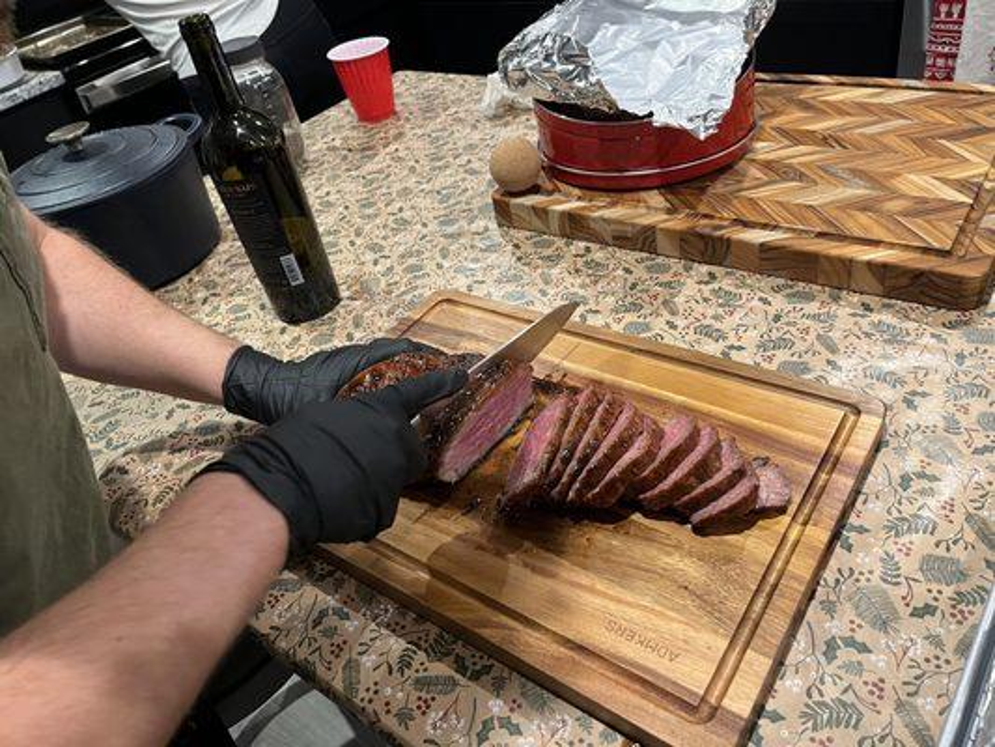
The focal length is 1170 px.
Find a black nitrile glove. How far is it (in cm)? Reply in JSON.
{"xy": [342, 460], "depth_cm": 90.6}
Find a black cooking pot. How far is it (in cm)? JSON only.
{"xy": [127, 195], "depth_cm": 124.9}
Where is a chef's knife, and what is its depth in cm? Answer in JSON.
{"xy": [525, 342], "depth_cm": 105.2}
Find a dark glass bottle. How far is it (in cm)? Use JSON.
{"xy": [260, 189], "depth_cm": 113.9}
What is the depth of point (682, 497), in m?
0.944
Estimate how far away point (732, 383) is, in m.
1.045
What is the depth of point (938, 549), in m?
0.907
